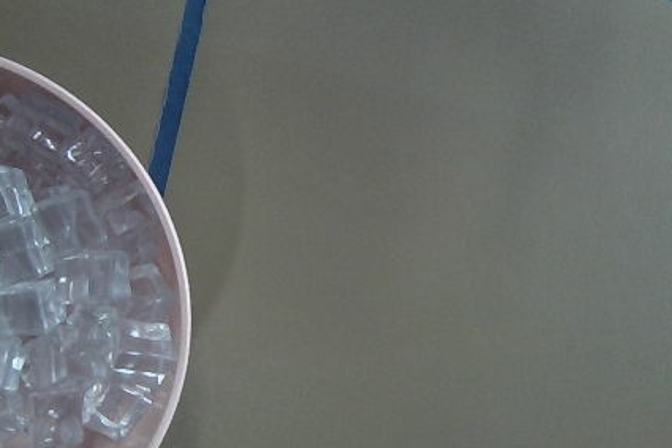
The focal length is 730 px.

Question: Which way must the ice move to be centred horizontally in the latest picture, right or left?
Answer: right

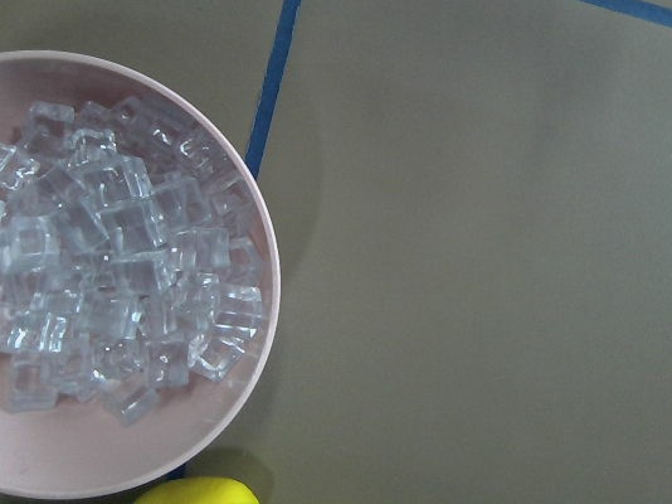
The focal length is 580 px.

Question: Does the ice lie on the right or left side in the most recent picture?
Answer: left

